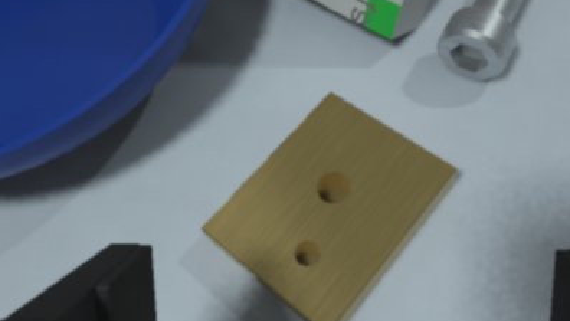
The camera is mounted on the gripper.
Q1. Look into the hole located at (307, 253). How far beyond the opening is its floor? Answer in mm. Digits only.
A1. 9

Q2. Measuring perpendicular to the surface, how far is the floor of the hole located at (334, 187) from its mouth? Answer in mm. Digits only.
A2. 11

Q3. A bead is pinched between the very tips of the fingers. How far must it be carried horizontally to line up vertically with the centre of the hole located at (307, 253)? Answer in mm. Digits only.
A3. 30

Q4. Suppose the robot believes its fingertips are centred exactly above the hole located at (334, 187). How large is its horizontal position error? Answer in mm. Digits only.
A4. 47

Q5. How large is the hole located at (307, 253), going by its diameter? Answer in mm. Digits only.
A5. 8

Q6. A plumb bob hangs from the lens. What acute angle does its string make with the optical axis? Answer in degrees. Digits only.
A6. 31

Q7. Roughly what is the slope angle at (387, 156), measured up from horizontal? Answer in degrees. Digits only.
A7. 0

